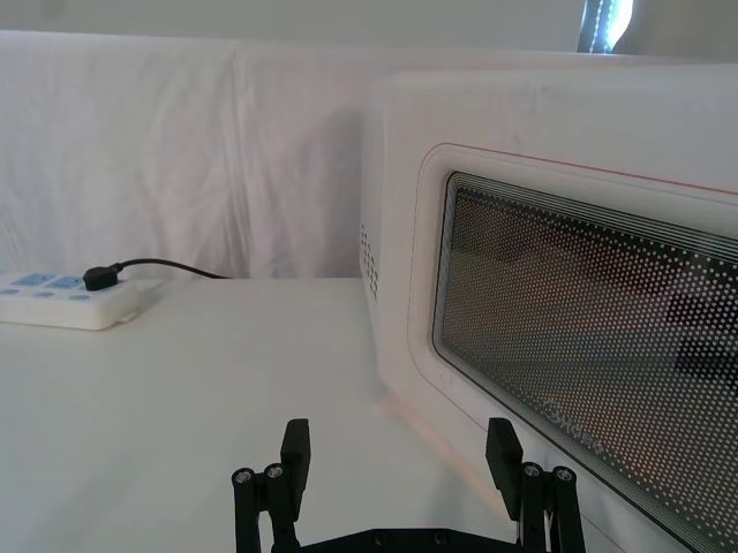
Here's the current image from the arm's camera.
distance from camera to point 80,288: 49.2cm
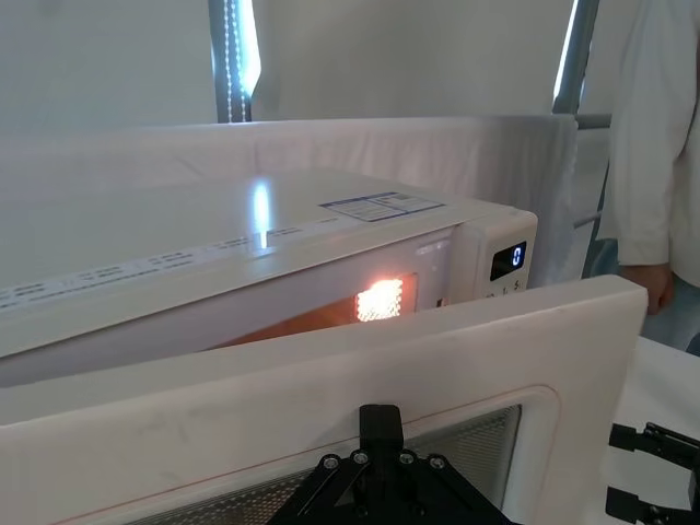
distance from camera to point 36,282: 21.0cm
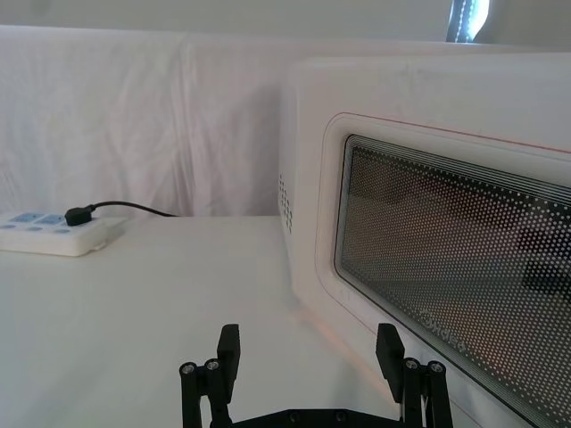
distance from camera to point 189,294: 40.0cm
